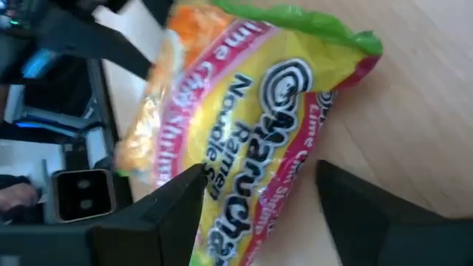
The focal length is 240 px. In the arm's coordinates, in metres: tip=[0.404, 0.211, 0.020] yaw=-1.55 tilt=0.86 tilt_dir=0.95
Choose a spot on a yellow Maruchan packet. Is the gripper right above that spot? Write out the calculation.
Yellow Maruchan packet: pixel (250, 73)
Spot straight below the gripper: (259, 173)
Error right in the image ≈ 0.015 m, ignoring height (the point only appears left of the landing spot because of the viewpoint)
Error up in the image ≈ 0.036 m
Image right, in the arm's axes = (cos(yaw), sin(yaw)) = (cos(-1.55), sin(-1.55)) = (0.021, -1.000)
Image up, in the arm's axes = (-sin(yaw), cos(yaw)) = (1.000, 0.021)
Move = error right · image right + error up · image up = 0.015 · (0.021, -1.000) + 0.036 · (1.000, 0.021) = (0.036, -0.014) m
Target = tip + move = (0.404, 0.211) + (0.036, -0.014) = (0.440, 0.197) m
Length of the move = √(0.036² + (-0.014)²) = 0.039 m
Lined up (within 0.02 m)? 0.039 ≥ 0.02, so no
